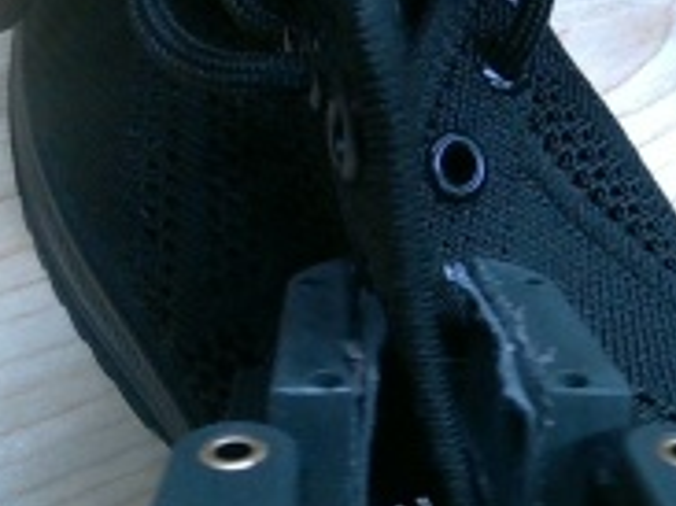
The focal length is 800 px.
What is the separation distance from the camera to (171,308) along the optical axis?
0.12 metres

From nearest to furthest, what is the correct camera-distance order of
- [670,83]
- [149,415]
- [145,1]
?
[145,1] < [149,415] < [670,83]

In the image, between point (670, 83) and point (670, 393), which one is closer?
point (670, 393)

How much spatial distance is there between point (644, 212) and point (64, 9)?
0.11 m

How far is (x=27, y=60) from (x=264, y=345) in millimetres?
91

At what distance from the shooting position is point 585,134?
130 mm

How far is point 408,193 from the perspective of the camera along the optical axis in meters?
0.09

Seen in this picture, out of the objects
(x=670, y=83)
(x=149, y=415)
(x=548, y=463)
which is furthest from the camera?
(x=670, y=83)

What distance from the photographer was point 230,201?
0.12 m

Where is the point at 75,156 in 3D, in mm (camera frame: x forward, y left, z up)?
(137, 45, 16)

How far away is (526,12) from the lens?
4.69 inches

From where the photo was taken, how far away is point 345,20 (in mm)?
88

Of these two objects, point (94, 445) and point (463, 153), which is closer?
point (463, 153)

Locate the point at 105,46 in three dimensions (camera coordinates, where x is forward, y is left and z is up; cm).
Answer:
(13.8, 4.0, 3.6)

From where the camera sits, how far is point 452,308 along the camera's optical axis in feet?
0.31

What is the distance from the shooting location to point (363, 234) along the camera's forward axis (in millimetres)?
93

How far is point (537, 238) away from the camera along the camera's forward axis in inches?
4.58

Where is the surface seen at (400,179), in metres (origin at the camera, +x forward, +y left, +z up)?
(0.087, -0.007, 0.008)

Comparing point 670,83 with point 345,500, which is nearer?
point 345,500

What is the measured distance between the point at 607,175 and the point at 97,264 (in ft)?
0.27

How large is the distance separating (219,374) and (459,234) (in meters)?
0.04

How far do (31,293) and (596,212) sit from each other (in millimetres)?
113
